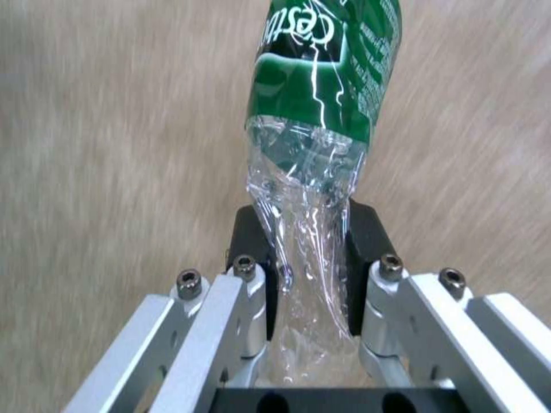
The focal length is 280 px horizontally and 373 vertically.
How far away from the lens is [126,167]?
25.7cm

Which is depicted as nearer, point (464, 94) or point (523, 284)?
point (523, 284)

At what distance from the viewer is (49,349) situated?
20.2 centimetres

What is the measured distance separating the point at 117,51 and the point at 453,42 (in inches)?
14.48

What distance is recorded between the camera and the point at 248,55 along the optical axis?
30.2 cm

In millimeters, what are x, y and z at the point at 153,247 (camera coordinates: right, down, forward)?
(-99, 24, 226)

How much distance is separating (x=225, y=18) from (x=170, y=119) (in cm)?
12.3

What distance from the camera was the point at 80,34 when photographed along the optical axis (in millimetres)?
328

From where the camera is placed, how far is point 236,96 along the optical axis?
0.923 ft

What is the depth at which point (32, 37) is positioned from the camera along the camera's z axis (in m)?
0.327

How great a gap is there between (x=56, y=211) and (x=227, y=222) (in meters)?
0.152

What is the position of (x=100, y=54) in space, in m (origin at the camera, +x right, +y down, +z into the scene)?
(-0.198, -0.131, 0.315)

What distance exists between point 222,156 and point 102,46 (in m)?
0.195

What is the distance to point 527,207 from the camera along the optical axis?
0.220 m

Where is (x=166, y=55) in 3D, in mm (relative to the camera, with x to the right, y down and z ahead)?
(-121, -128, 309)

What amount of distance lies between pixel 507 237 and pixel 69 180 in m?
0.371

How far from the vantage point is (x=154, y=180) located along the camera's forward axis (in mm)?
250

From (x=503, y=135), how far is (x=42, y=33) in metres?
0.497

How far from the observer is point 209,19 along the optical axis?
328 millimetres

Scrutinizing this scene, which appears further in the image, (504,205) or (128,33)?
(128,33)

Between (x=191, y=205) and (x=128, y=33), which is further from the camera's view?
(x=128, y=33)
